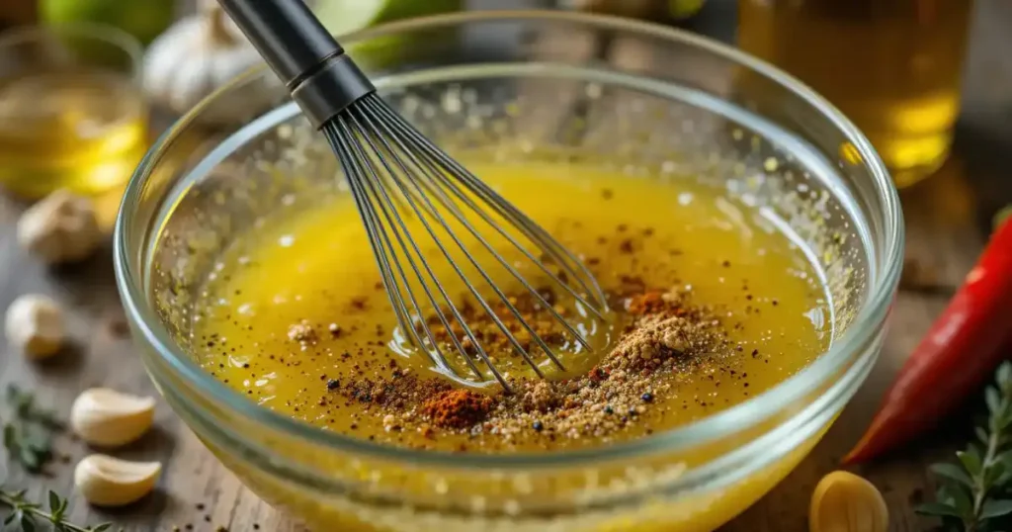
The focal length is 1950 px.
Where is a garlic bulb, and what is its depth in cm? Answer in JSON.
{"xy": [202, 67], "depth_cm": 76.6}
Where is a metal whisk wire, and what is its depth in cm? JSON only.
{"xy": [430, 193], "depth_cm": 59.3}
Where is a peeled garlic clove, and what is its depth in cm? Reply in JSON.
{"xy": [115, 480], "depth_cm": 57.9}
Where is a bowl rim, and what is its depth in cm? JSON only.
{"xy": [539, 460], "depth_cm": 47.6}
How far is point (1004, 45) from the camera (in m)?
0.794
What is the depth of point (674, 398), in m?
0.544
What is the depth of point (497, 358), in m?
0.566
